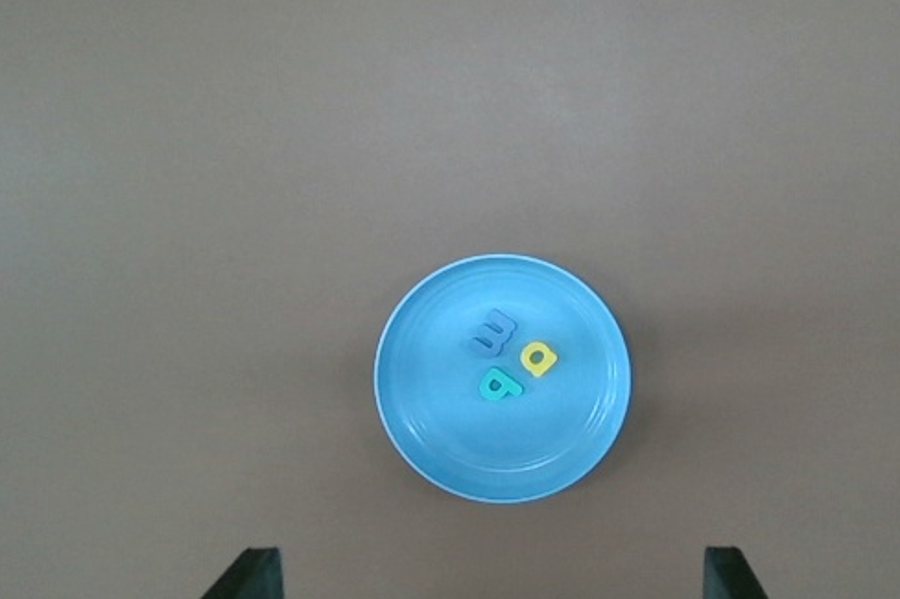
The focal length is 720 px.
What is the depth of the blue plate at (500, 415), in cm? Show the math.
True size ~ 19.6 cm
Edges: (375, 378), (629, 378)
Size in the image = 629 - 375 = 254 px
Distance = focal length * true size / size in the image = 720 * 19.6 / 254 = 55.6 cm
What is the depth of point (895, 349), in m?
0.57
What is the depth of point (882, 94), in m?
0.55
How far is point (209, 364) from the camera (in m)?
0.57
